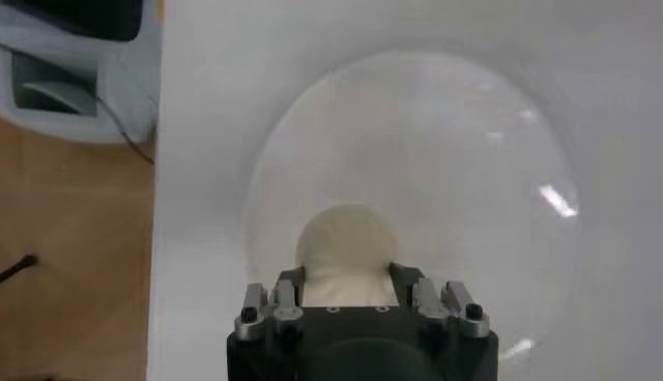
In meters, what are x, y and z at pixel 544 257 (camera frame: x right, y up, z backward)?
(0.205, -0.059, -0.330)

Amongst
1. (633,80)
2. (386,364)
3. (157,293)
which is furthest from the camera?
(633,80)

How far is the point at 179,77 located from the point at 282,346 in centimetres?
23.2

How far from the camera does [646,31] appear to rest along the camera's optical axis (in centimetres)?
33.7

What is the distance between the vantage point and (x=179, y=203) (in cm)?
28.1

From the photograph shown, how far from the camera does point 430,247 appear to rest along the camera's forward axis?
1.025 feet

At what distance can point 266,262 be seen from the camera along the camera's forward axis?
0.958ft

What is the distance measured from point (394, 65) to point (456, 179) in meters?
0.12

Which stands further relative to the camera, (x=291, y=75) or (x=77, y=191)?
(x=77, y=191)

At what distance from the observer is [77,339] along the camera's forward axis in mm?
993

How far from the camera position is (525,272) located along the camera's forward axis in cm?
32.8

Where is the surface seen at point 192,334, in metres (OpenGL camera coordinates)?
(-0.121, -0.118, -0.289)

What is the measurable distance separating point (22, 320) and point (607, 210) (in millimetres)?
1372

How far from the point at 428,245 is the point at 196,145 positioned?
0.722ft

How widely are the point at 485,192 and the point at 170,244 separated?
11.12 inches

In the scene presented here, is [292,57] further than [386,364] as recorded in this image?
Yes

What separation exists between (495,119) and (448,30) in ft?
0.30

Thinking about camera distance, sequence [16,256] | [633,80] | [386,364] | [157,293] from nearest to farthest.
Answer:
[386,364]
[157,293]
[633,80]
[16,256]

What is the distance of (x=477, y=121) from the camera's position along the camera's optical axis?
0.31m

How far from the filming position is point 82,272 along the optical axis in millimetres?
984

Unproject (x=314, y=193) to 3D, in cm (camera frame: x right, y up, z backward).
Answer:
(-1.7, 0.3, -29.4)

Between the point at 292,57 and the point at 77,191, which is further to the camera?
the point at 77,191

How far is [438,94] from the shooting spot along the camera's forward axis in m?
0.30
